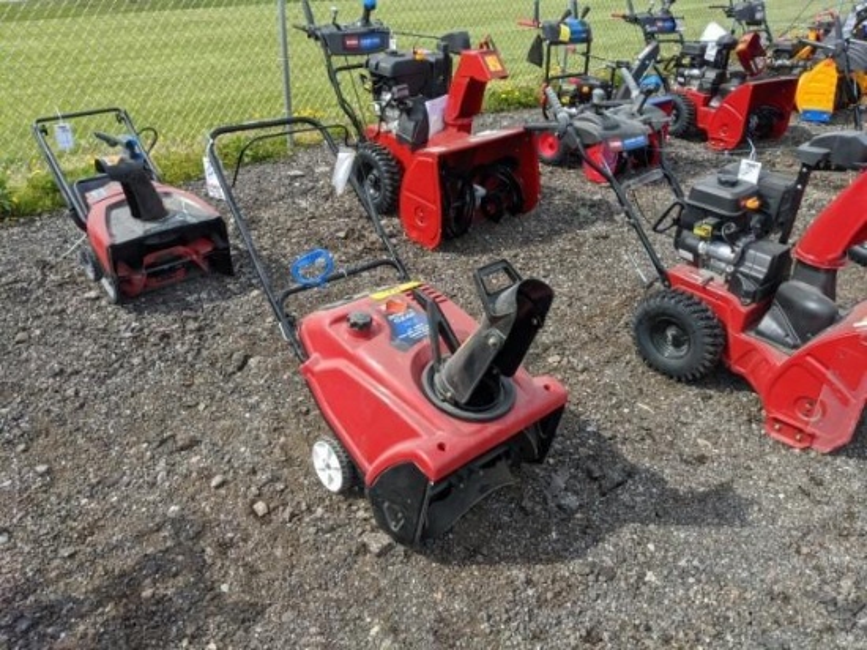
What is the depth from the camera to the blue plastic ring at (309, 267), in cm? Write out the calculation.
Opposite edges: (290, 267), (335, 267)
Actual size parallel to the image plane ~ 18.9 cm
Size in pixels = 335 - 290 = 45 px
Focal length ~ 730 px
Distance from the camera = focal length * actual size / size in pixels = 730 * 18.9 / 45 = 306.6 cm
